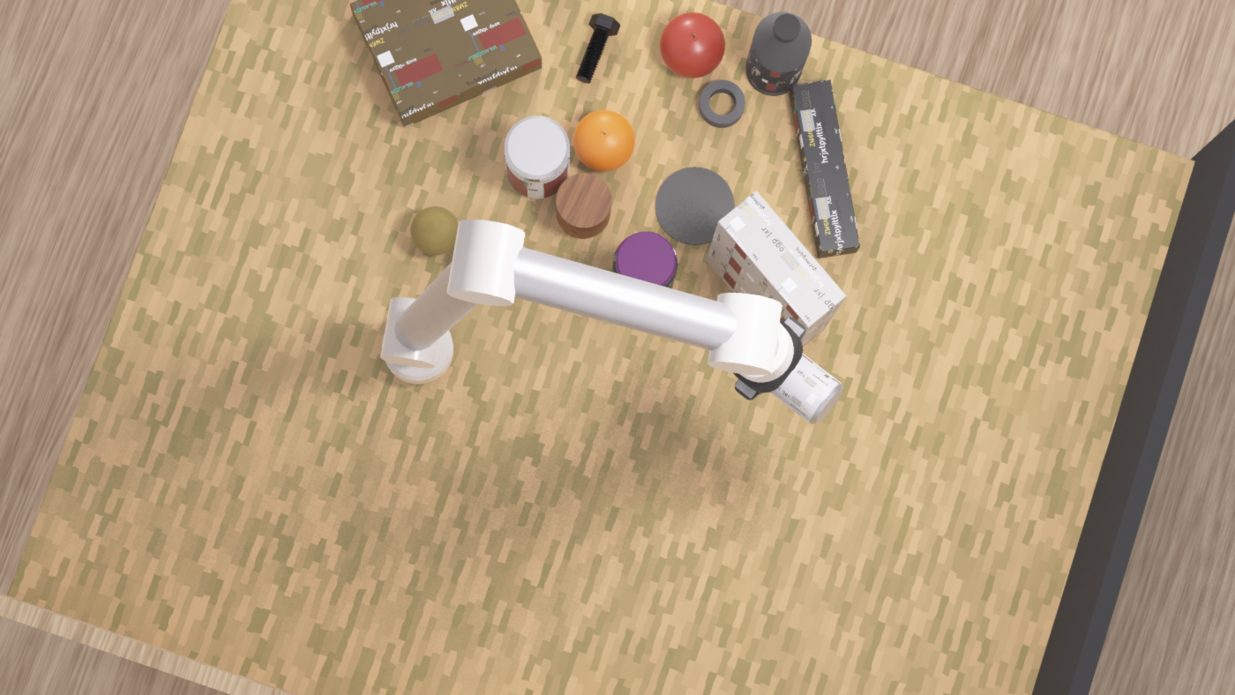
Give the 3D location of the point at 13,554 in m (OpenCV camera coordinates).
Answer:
(-0.848, 0.291, 3.516)

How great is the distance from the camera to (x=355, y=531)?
112.63 inches

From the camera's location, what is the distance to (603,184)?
286.7cm

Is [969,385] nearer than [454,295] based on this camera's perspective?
No

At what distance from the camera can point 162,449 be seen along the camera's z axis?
2.870m

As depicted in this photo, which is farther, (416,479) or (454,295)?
(416,479)

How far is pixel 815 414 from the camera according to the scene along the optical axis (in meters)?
2.585

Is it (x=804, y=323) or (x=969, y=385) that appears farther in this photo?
(x=969, y=385)

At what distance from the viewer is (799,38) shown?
9.227 feet

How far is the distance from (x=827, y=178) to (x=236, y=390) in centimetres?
72.4

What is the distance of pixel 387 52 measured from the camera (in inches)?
114.23

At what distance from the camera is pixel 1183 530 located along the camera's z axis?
3.566m

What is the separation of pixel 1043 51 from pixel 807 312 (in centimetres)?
113.6

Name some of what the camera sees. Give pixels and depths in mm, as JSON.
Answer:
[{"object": "cylinder", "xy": [583, 205], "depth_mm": 2862}, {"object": "ball", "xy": [434, 230], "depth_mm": 2861}]

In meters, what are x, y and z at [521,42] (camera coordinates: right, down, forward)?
(-0.111, -0.354, 2.908)

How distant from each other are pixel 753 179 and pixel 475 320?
1.201 feet

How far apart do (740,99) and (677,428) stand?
394 mm

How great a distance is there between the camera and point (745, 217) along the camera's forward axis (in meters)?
2.708
